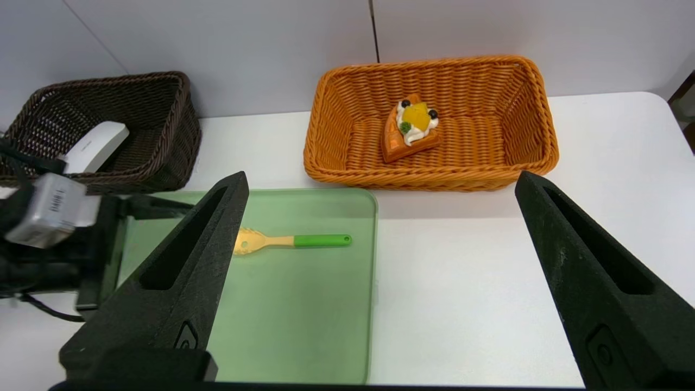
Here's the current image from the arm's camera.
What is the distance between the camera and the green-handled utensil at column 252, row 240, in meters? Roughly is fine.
0.48 meters
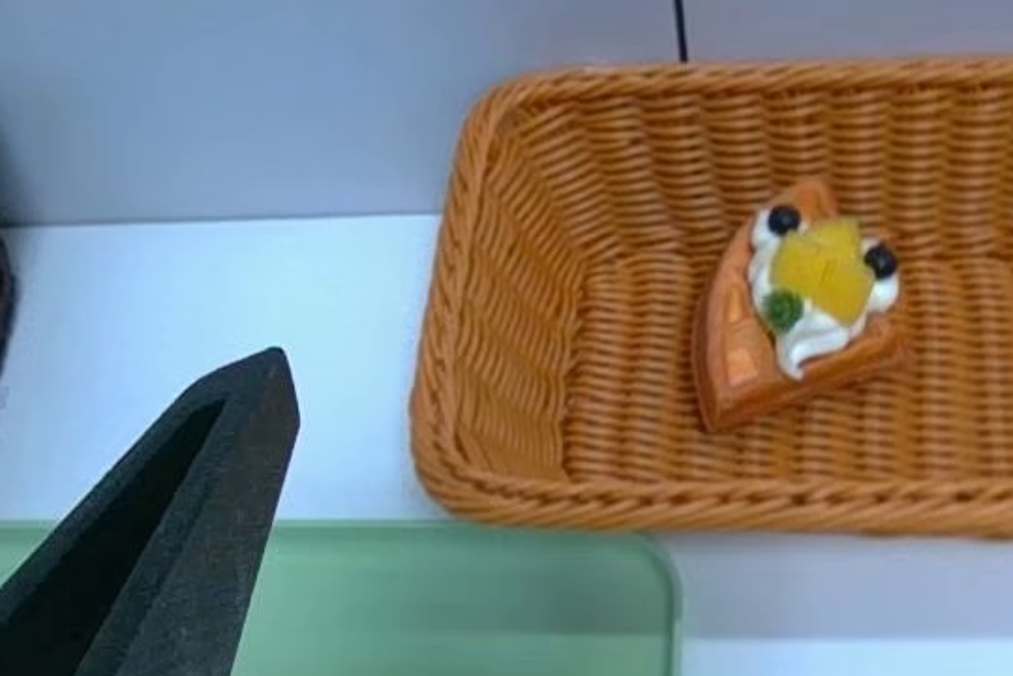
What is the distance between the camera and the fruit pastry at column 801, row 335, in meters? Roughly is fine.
0.45 meters
